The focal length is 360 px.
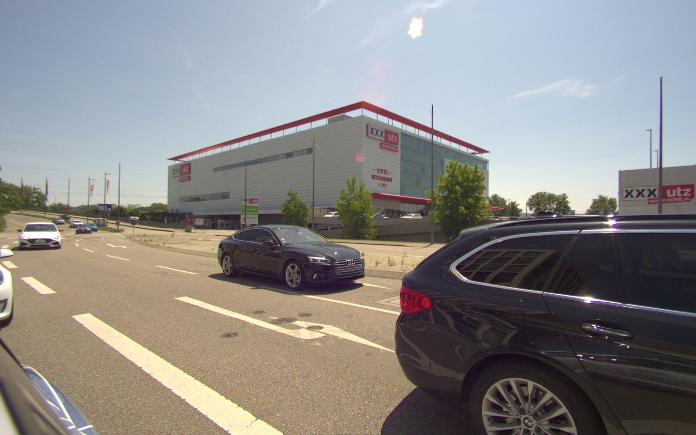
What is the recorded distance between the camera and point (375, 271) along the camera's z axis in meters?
9.84

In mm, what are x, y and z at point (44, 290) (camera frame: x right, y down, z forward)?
(-6501, 1575, 7887)

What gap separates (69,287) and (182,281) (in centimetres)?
235

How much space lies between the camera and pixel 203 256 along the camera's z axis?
16.0 m

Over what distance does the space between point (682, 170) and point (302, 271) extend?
33713 millimetres

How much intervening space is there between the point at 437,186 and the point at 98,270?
96.3 feet

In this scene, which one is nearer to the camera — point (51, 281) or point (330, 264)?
point (330, 264)

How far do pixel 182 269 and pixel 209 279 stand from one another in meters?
2.95

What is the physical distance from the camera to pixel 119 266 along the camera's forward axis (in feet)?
41.3

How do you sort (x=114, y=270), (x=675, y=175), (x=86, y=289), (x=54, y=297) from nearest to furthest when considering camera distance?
1. (x=54, y=297)
2. (x=86, y=289)
3. (x=114, y=270)
4. (x=675, y=175)

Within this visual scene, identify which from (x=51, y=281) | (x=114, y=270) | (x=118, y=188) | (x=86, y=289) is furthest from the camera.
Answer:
(x=118, y=188)

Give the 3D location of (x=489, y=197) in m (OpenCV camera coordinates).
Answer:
(13.94, -1.71, 34.28)

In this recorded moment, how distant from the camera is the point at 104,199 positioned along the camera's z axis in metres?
74.1

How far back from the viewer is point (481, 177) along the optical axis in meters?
32.9

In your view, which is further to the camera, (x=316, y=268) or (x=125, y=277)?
(x=125, y=277)

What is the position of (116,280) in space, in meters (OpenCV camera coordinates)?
(-5.76, 1.60, 9.23)

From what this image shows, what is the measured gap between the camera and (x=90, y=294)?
7.45 meters

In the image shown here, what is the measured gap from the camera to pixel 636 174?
29584mm

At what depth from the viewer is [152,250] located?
21.1m

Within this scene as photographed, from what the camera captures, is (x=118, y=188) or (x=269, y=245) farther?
(x=118, y=188)

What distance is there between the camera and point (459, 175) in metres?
34.3

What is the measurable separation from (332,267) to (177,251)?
13836mm

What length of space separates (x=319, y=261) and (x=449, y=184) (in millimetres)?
28587
